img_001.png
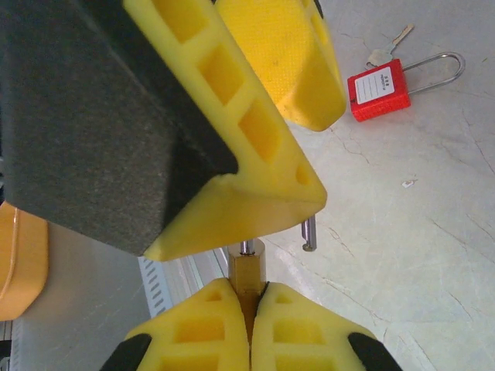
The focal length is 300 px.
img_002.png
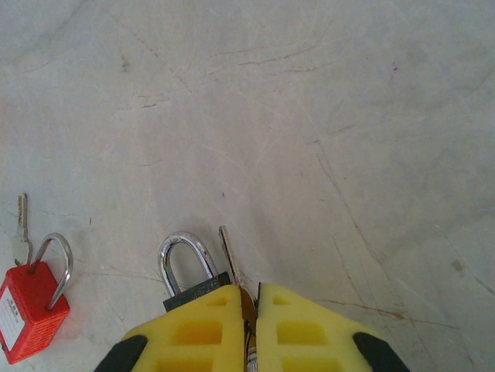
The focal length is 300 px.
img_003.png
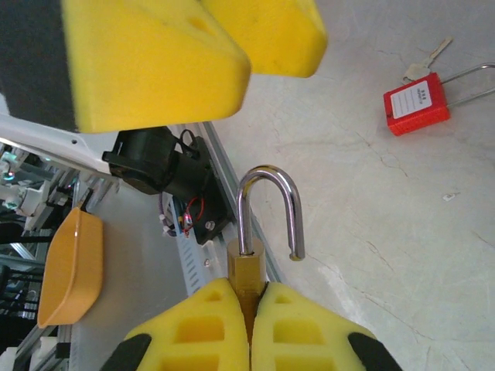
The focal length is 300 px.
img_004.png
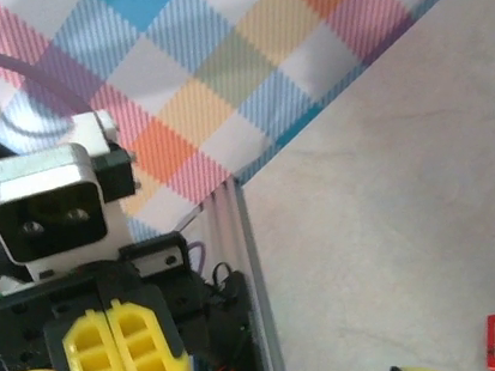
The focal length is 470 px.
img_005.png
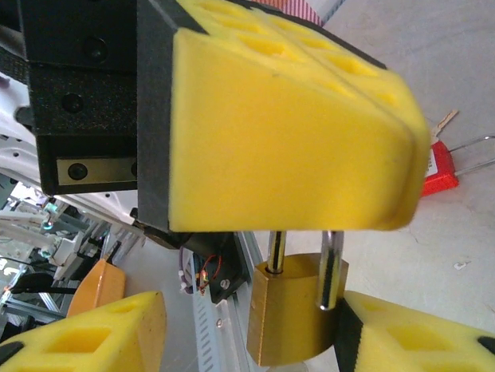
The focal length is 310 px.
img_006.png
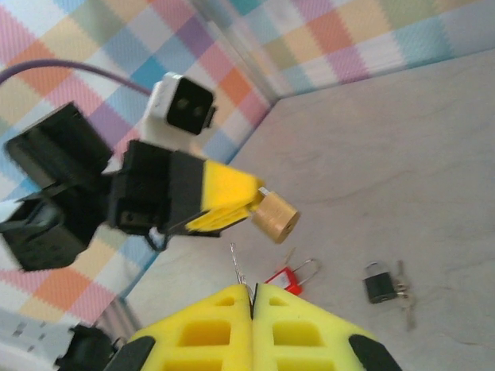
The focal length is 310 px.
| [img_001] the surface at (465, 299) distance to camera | 19.5 cm |
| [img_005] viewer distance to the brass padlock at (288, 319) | 7.4 cm |
